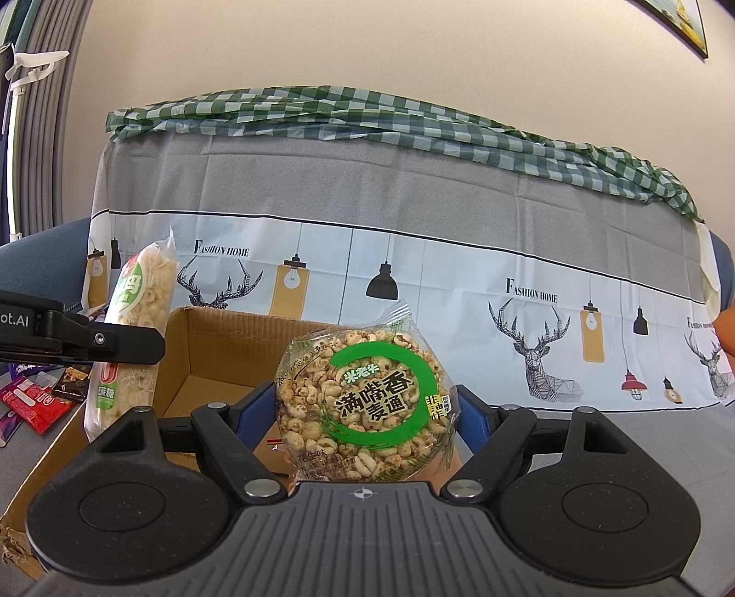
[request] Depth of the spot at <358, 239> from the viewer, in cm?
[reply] 62.6 cm
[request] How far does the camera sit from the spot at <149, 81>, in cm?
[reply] 66.3 cm
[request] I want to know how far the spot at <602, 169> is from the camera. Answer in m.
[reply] 0.642 m
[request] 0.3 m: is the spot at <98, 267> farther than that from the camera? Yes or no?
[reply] Yes
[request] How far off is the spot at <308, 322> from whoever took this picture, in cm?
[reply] 38.3 cm
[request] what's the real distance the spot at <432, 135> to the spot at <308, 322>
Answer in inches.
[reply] 18.0 in
